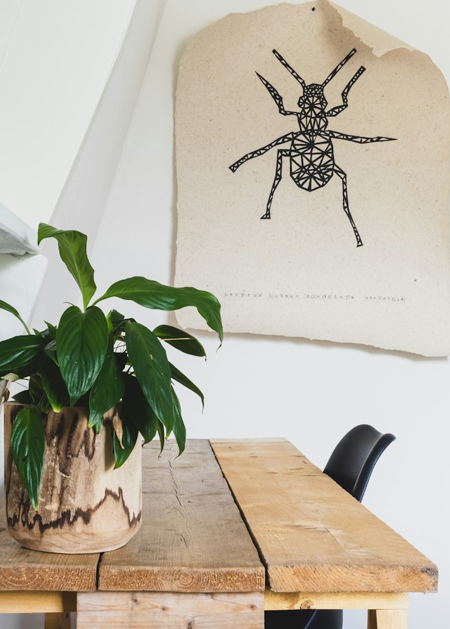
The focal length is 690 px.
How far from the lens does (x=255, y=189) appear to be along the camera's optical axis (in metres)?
2.07

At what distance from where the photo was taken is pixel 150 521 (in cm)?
107

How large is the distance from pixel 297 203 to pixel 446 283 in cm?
50

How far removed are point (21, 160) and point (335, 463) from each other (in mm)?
960

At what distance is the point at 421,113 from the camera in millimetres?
2113

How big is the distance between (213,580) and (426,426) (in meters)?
1.38

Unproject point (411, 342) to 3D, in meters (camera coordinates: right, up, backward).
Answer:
(0.55, -0.08, -2.06)

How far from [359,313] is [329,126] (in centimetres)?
58

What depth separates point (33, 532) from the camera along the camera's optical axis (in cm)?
90

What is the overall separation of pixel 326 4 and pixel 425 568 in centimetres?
176

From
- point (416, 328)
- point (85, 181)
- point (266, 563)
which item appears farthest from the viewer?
point (416, 328)

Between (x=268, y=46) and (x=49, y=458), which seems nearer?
(x=49, y=458)

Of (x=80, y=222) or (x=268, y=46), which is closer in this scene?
(x=80, y=222)

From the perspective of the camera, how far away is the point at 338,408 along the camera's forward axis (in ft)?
6.84

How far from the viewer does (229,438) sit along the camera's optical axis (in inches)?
81.3

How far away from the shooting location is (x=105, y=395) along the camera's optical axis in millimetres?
839

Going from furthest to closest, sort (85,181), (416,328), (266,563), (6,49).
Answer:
(416,328) > (85,181) > (6,49) > (266,563)

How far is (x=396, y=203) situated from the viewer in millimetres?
2086

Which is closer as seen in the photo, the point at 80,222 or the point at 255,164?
the point at 80,222

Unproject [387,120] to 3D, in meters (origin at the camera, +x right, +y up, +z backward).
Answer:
(0.50, 0.59, -2.10)

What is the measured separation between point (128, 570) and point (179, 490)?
42 cm

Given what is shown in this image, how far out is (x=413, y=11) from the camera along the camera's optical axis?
220 cm

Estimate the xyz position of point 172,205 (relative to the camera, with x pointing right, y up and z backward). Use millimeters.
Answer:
(-162, 331, -2093)
